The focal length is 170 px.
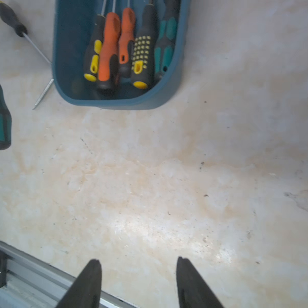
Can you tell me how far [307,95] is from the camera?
0.612 ft

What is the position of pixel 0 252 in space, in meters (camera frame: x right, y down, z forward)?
(-0.330, 0.196, 0.333)

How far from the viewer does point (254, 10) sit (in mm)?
203

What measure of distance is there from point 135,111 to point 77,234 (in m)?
0.210

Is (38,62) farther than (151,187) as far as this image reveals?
Yes

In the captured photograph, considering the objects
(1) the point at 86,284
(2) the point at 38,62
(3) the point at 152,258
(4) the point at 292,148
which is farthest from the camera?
(2) the point at 38,62

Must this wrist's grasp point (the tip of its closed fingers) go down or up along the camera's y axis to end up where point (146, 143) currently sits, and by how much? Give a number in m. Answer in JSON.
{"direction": "up", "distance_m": 0.069}

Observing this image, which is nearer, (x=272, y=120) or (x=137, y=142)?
(x=272, y=120)

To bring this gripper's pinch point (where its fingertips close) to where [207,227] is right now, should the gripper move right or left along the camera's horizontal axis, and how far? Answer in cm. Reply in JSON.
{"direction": "right", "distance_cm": 7.1}

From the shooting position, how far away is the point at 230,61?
20.9cm

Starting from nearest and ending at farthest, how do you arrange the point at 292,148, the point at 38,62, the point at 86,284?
the point at 86,284 → the point at 292,148 → the point at 38,62

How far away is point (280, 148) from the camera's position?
0.192 m

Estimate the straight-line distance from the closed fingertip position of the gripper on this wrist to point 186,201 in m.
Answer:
0.137

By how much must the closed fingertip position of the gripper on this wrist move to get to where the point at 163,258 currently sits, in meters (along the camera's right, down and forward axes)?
(0.019, 0.076, 0.135)

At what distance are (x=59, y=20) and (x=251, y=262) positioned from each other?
34.7 cm

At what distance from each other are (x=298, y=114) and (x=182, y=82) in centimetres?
12.5

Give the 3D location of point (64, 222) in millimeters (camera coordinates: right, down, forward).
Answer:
(-157, 112, 285)

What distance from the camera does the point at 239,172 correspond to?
0.203 metres

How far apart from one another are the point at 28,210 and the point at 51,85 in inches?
8.98

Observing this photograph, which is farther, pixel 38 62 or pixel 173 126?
pixel 38 62

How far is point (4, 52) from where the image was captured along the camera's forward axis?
0.348 metres

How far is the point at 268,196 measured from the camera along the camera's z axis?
19.3 cm

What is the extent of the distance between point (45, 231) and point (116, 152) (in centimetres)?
20.6

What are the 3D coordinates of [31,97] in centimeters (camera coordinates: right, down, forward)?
(-23.8, -10.2, 32.0)

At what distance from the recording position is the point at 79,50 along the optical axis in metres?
0.233

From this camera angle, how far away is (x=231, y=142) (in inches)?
8.12

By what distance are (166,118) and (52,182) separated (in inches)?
9.02
